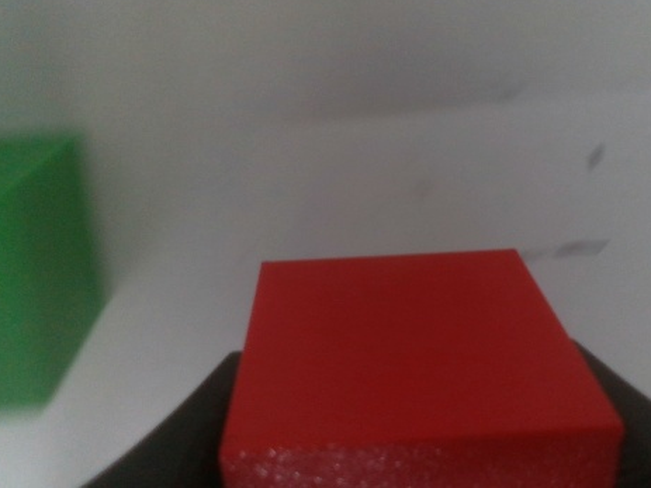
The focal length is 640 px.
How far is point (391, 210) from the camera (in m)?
0.187
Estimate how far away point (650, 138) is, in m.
0.193
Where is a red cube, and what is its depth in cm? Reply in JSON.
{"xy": [411, 362], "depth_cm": 8.7}
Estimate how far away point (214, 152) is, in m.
0.174
